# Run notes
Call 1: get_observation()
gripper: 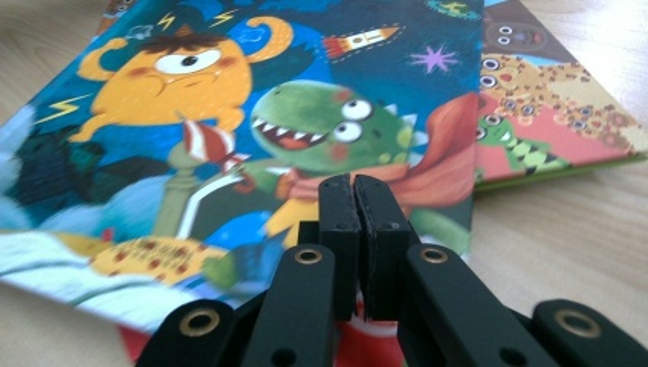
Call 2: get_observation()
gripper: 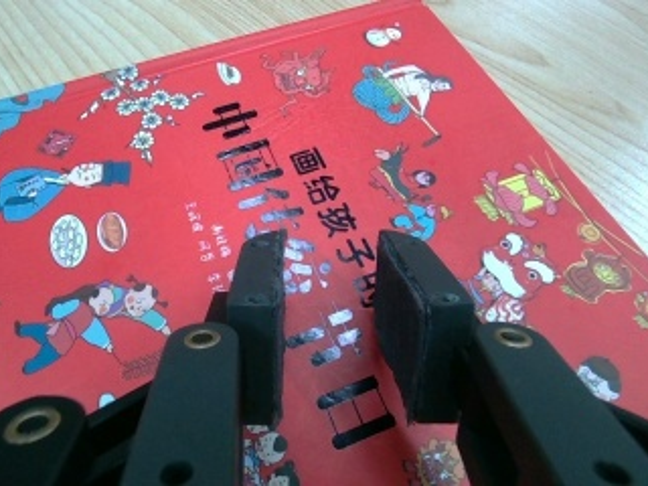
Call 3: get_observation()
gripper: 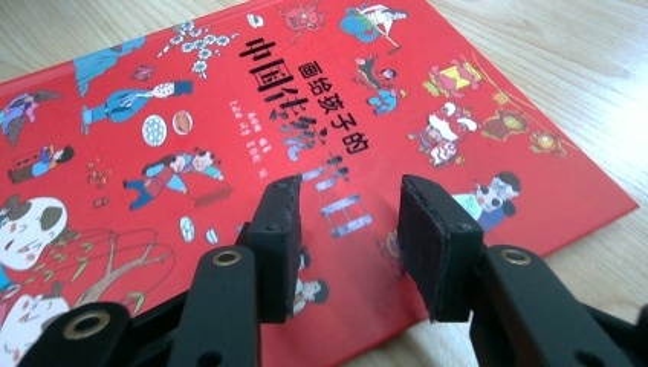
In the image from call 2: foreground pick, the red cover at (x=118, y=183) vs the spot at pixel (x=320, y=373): the spot at pixel (x=320, y=373)
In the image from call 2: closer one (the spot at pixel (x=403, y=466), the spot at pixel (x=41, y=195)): the spot at pixel (x=403, y=466)
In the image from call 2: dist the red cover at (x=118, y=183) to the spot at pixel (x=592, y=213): 5.4 inches
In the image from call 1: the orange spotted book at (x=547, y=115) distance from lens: 5.7 inches
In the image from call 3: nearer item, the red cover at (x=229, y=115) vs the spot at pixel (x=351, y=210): the spot at pixel (x=351, y=210)
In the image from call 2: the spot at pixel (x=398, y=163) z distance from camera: 5.4 inches
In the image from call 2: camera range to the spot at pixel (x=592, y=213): 5.1 inches
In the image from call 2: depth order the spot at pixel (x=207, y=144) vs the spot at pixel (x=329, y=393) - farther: the spot at pixel (x=207, y=144)
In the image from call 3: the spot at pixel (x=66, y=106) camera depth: 5.9 inches
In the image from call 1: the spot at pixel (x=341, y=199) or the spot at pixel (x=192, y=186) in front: the spot at pixel (x=341, y=199)
